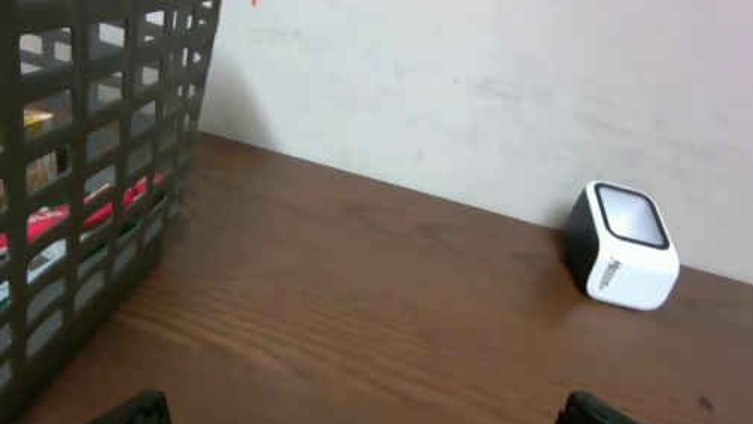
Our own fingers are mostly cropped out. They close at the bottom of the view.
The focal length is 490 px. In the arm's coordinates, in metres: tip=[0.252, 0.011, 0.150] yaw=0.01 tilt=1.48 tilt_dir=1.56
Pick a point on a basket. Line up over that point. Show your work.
Basket: pixel (5, 230)
Going straight down, the gripper lands: below the picture
Gap right in the picture ≈ -0.124 m
Gap up in the picture ≈ 0.088 m
Picture right, in the arm's axes = (cos(yaw), sin(yaw)) = (cos(0.01), sin(0.01)) = (1.000, 0.010)
Picture up, in the arm's axes = (-sin(yaw), cos(yaw)) = (-0.010, 1.000)
Move = gap right × picture right + gap up × picture up = -0.124 × (1.000, 0.010) + 0.088 × (-0.010, 1.000) = (-0.125, 0.087) m
New position = tip + move = (0.252, 0.011) + (-0.125, 0.087) = (0.127, 0.098) m
Distance to move = √((-0.125)² + 0.087²) = 0.152 m
Lined up before the move (within 0.02 m)? 0.152 ≥ 0.02, so no
